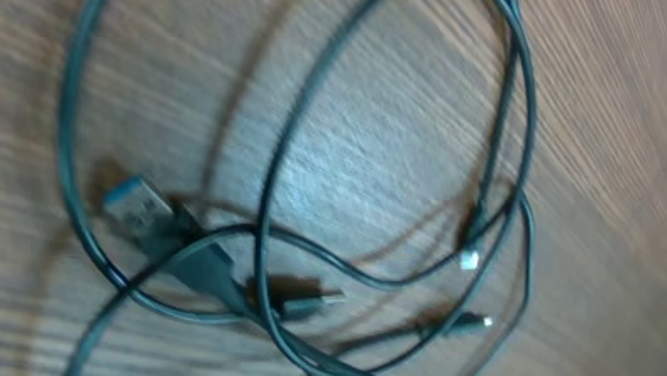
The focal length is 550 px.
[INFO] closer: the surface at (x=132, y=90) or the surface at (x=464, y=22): the surface at (x=132, y=90)
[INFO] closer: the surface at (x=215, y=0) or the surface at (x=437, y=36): the surface at (x=215, y=0)
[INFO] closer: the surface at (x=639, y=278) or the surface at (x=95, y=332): the surface at (x=95, y=332)
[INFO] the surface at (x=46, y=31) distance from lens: 11 cm
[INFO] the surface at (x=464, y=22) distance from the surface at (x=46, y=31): 13 cm
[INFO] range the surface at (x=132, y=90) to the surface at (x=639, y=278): 42 cm
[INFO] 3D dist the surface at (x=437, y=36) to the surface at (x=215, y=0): 8 cm
